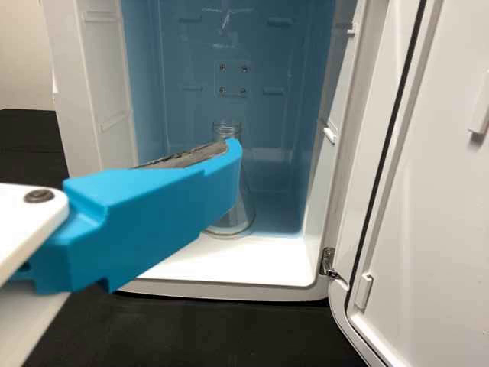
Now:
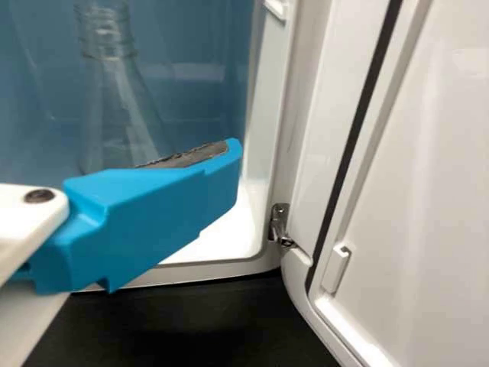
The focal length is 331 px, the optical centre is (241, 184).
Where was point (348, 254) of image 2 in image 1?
[371, 279]
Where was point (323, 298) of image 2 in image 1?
[356, 314]
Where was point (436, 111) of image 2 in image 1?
[411, 192]
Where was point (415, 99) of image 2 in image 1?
[401, 186]
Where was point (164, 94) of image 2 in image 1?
[247, 170]
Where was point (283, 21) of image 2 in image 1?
[333, 143]
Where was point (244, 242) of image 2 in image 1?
[301, 276]
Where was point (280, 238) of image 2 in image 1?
[327, 271]
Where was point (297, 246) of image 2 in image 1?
[339, 277]
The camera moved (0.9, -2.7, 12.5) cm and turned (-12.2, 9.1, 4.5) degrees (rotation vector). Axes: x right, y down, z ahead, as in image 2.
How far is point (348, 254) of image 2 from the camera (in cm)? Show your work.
Same point in image 1: (371, 279)
Lens distortion: small
Corrected for the turn = (371, 279) rotated by (12.2, -9.1, -4.5) degrees = (314, 196)
Shift in y = 196 - 254 = -58 px
Pixels from centre = 196 - 184 = 12 px
Depth = (focal length · move down - pixels from centre · move ahead) / shift = (331 · (-2.7) - 12 · 12.5) / (-58) = (-893.7 - 150) / (-58) = -1043.7 / (-58) = 18.0 cm
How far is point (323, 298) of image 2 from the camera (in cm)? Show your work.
Same point in image 1: (356, 314)
Lens distortion: small
Corrected for the turn = (356, 314) rotated by (12.2, -9.1, -4.5) degrees = (301, 228)
Shift in y = 228 - 298 = -70 px
Pixels from centre = 228 - 184 = 44 px
Depth = (focal length · move down - pixels from centre · move ahead) / shift = (331 · (-2.7) - 44 · 12.5) / (-70) = (-893.7 - 550) / (-70) = -1443.7 / (-70) = 20.6 cm
